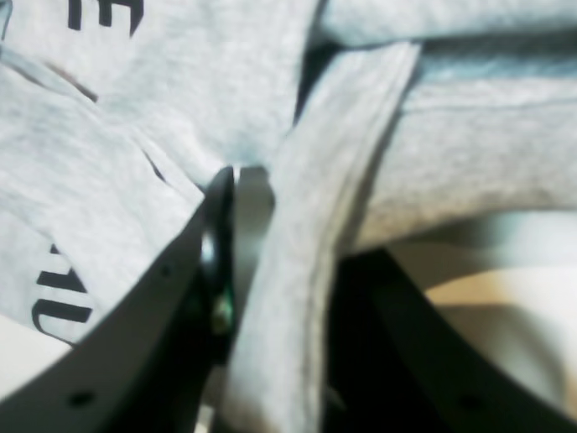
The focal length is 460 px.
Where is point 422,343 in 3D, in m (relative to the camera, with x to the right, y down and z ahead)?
(0.020, 0.019, 0.068)

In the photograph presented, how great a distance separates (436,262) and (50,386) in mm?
116

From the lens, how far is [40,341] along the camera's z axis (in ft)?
0.634

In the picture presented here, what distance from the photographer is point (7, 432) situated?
0.050 meters

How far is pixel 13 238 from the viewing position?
190 millimetres

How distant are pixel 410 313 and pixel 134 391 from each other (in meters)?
0.044

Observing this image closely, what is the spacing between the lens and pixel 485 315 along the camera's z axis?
144 millimetres

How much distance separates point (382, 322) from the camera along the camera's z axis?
72 millimetres

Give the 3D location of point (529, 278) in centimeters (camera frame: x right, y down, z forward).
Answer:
(7.3, 1.9, 14.0)

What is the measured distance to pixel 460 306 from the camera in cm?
14.6

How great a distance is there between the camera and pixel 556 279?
13.8 cm

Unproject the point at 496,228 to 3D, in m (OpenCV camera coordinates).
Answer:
(0.062, 0.004, 0.140)

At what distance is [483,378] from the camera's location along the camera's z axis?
0.202 feet

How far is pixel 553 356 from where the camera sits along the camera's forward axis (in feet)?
0.455
